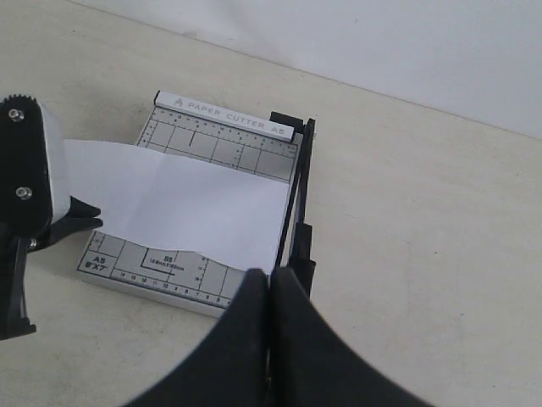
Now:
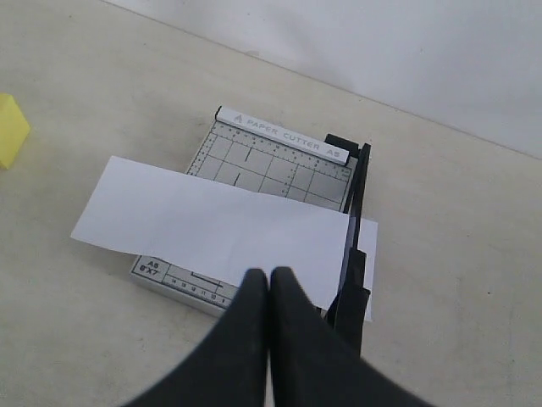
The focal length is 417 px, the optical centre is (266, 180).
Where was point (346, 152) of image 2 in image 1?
[291, 128]
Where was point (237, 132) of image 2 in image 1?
[179, 117]
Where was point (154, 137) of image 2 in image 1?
[91, 128]
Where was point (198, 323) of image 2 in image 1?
[154, 314]
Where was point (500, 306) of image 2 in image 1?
[447, 264]
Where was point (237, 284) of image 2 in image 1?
[189, 270]
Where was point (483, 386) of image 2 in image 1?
[436, 341]
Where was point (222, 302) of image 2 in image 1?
[175, 290]
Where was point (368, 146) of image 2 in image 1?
[313, 121]
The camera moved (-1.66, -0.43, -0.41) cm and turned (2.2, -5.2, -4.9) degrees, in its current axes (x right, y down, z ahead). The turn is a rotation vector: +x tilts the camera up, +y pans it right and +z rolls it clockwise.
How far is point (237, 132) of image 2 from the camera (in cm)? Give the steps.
In image 1: (179, 117)
Lens distortion: small
Corrected for the turn = (179, 117) rotated by (-2.2, 5.2, 4.9) degrees = (223, 129)
Parallax in x = 223 − 237 = -14 px
Pixels from centre = 223 − 266 = -43 px
Depth = (focal length × move right − pixels from centre × move ahead) / parallax = (417 × (-1.66) − (-43) × (-0.41)) / (-14) = (-692.22 − 17.63) / (-14) = -709.85 / (-14) = 50.7 cm
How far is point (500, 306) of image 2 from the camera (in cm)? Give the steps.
In image 1: (447, 264)
Lens distortion: small
Corrected for the turn = (447, 264) rotated by (-2.2, 5.2, 4.9) degrees = (487, 303)
Parallax in x = 487 − 500 = -13 px
Pixels from centre = 487 − 266 = 221 px
Depth = (focal length × move right − pixels from centre × move ahead) / parallax = (417 × (-1.66) − 221 × (-0.41)) / (-13) = (-692.22 − (-90.61)) / (-13) = -601.61 / (-13) = 46.3 cm
